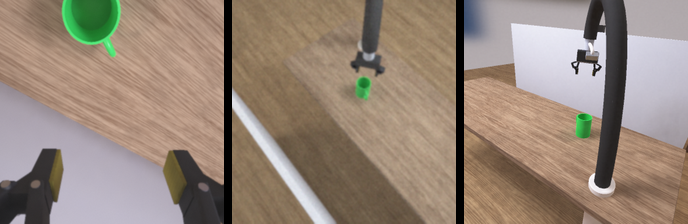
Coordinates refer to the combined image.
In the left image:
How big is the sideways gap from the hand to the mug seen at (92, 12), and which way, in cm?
left 2.2 centimeters
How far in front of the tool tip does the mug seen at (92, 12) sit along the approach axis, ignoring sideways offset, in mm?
approx. 280 millimeters
